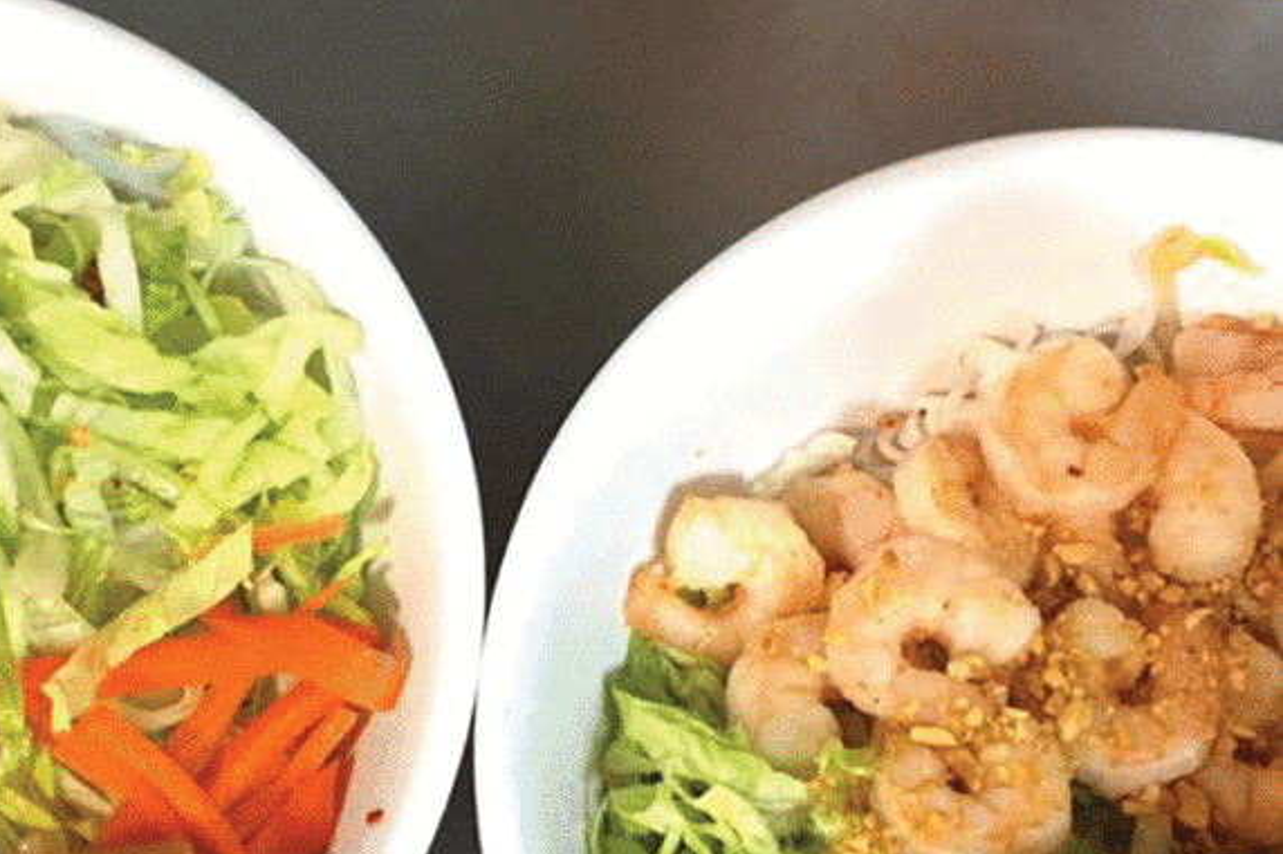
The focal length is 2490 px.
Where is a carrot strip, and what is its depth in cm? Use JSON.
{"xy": [180, 792], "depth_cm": 36.2}
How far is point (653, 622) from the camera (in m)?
0.379
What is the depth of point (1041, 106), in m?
0.433
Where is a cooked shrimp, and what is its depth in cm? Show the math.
Pixel: (920, 617)
Edges: (828, 671), (1017, 586)
Span in pixels = sqrt((1017 - 828)^2 + (671 - 586)^2) = 207 px
True span ≈ 3.0 cm
Depth = focal length * true span / span in pixels = 2490 * 3.0 / 207 = 36.1 cm
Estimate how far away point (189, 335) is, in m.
0.374
